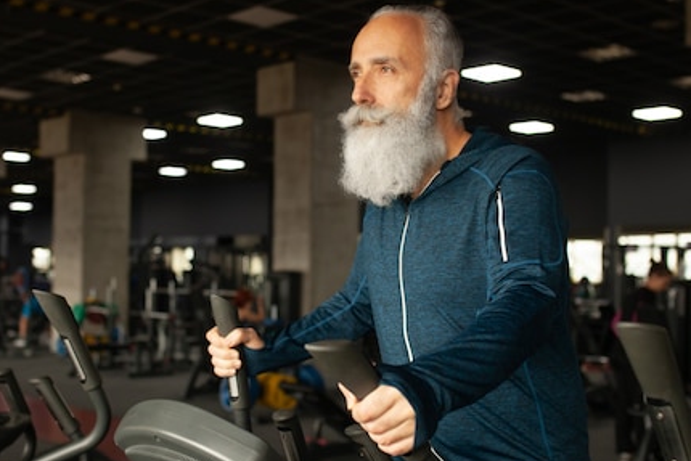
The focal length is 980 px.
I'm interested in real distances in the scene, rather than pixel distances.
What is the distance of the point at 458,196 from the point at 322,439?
5.35m

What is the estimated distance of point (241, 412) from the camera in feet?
5.97

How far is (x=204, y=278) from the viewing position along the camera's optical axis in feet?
47.5

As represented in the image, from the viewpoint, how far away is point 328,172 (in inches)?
436

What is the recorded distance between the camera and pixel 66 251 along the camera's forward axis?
14.6m

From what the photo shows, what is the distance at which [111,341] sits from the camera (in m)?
11.6

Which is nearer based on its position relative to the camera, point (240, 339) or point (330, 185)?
point (240, 339)

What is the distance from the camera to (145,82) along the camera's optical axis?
1224 cm

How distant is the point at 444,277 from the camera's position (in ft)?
5.20

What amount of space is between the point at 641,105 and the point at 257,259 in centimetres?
1029

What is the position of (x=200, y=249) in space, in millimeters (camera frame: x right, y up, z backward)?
(-3444, -456, -23034)

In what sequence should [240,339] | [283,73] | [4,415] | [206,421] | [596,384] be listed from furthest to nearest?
[283,73] → [596,384] → [4,415] → [240,339] → [206,421]

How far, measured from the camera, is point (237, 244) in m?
22.9

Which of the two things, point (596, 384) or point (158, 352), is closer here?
point (596, 384)

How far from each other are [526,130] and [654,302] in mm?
8343

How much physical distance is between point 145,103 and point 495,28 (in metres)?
6.08

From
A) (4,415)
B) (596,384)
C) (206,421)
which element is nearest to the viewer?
(206,421)

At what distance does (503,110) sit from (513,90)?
1.11 meters

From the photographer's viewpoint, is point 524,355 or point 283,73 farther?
point 283,73

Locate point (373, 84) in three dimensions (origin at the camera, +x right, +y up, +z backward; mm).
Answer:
(46, 240, -1619)

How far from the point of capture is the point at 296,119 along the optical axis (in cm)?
1109

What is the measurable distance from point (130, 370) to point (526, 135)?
7.63m

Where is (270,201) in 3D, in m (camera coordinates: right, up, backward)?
(-1.79, 0.69, -23.35)
